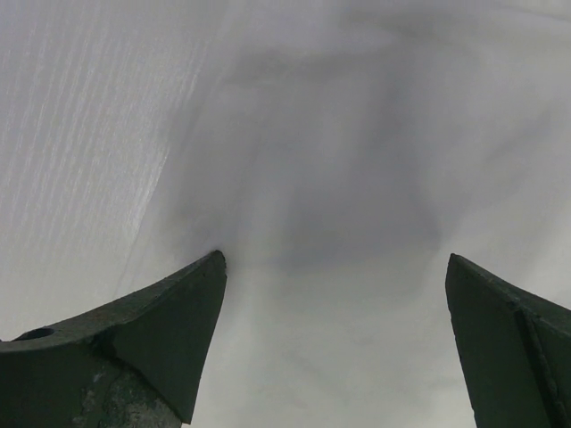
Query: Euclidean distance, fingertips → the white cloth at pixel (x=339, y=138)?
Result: 1.9 inches.
